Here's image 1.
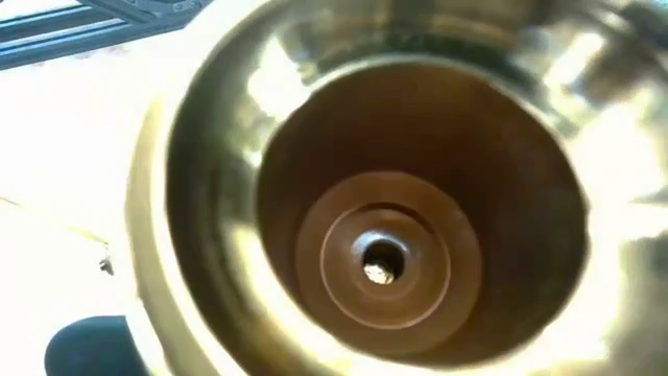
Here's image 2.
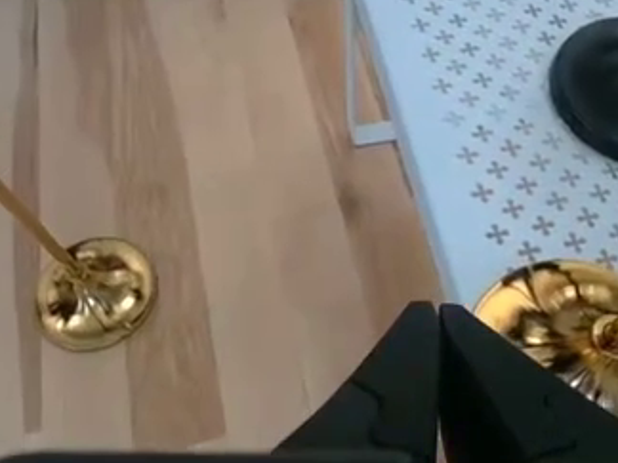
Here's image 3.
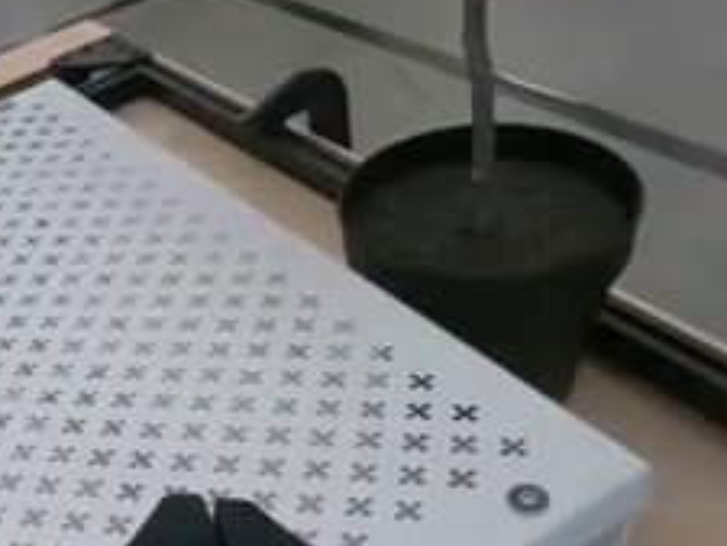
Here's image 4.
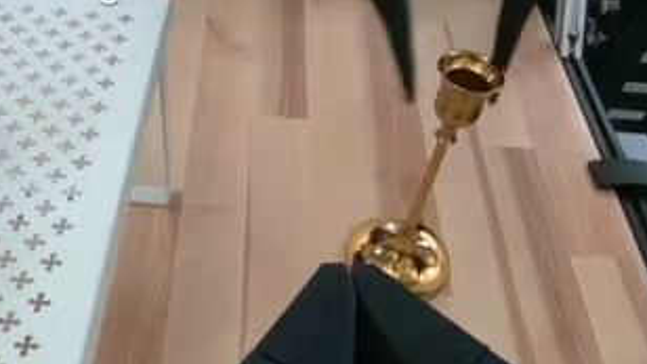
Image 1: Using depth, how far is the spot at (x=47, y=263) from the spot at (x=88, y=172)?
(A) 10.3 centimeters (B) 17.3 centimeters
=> (A) 10.3 centimeters
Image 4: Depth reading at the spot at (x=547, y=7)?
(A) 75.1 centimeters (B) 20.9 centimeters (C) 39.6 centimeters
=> (A) 75.1 centimeters
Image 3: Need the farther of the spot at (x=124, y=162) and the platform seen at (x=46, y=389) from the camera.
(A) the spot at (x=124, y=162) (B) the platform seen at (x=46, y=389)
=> (A) the spot at (x=124, y=162)
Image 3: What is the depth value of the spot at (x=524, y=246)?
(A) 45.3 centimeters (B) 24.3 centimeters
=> (A) 45.3 centimeters
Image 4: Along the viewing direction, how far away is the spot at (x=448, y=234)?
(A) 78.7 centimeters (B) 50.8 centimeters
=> (B) 50.8 centimeters
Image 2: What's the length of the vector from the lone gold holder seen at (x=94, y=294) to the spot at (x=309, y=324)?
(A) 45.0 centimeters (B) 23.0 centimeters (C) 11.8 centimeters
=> (C) 11.8 centimeters
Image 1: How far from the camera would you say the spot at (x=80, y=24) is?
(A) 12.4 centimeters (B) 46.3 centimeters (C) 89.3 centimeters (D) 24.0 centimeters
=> (B) 46.3 centimeters
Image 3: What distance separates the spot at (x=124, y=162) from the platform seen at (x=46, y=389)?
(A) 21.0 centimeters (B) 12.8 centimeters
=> (B) 12.8 centimeters
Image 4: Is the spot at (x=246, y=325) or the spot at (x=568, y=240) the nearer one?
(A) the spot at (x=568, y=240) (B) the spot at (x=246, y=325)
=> (B) the spot at (x=246, y=325)
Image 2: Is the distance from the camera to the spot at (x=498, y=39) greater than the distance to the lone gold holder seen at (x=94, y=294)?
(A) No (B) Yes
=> (A) No
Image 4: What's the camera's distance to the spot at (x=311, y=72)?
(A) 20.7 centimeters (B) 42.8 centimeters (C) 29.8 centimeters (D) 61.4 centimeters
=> (D) 61.4 centimeters
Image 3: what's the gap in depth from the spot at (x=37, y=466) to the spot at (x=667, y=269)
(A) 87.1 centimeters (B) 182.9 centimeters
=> (B) 182.9 centimeters
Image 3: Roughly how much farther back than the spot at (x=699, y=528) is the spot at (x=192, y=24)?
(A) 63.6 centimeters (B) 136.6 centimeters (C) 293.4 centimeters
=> (C) 293.4 centimeters
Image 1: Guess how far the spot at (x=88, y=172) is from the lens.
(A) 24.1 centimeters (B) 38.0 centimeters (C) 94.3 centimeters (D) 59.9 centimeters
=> (B) 38.0 centimeters
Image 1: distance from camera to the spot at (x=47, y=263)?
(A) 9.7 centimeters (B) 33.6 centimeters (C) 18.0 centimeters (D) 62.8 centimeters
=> (B) 33.6 centimeters
